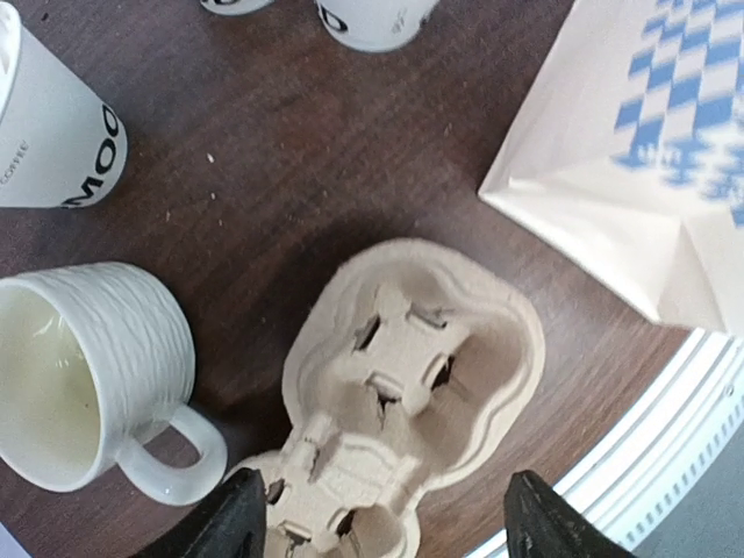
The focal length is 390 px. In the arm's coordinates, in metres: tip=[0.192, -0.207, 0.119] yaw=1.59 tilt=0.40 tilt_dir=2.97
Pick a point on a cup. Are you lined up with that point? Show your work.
Cup: pixel (99, 359)
Where the gripper would land: (369, 383)
Gap right in the image ≈ -0.101 m
Gap up in the image ≈ 0.026 m
Image right, in the arm's axes = (cos(yaw), sin(yaw)) = (cos(1.59), sin(1.59)) = (-0.019, 1.000)
Image up, in the arm's axes = (-sin(yaw), cos(yaw)) = (-1.000, -0.019)
Move = gap right * image right + gap up * image up = -0.101 * (-0.019, 1.000) + 0.026 * (-1.000, -0.019) = (-0.024, -0.101) m
Target = tip + move = (0.192, -0.207) + (-0.024, -0.101) = (0.168, -0.308) m
Length of the move = sqrt((-0.024)^2 + (-0.101)^2) = 0.104 m
Lined up (within 0.02 m)? 0.104 >= 0.02, so no
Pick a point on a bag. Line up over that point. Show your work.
Bag: pixel (619, 165)
Where the gripper would land: (369, 383)
Gap right in the image ≈ 0.074 m
Gap up in the image ≈ 0.093 m
Image right, in the arm's axes = (cos(yaw), sin(yaw)) = (cos(1.59), sin(1.59)) = (-0.019, 1.000)
Image up, in the arm's axes = (-sin(yaw), cos(yaw)) = (-1.000, -0.019)
Move = gap right * image right + gap up * image up = 0.074 * (-0.019, 1.000) + 0.093 * (-1.000, -0.019) = (-0.094, 0.072) m
Target = tip + move = (0.192, -0.207) + (-0.094, 0.072) = (0.098, -0.135) m
Length of the move = sqrt((-0.094)^2 + 0.072^2) = 0.118 m
Lined up already (within 0.02 m)? 0.118 >= 0.02, so no
